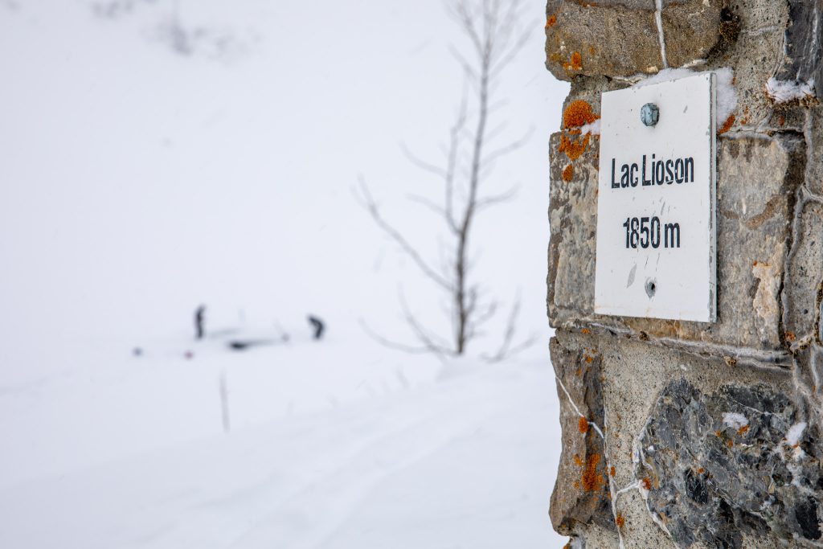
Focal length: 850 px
* **the stone block at (739, 245) physical width:** 10.4 inches
* **the white enamel sign len:** 10.8 inches
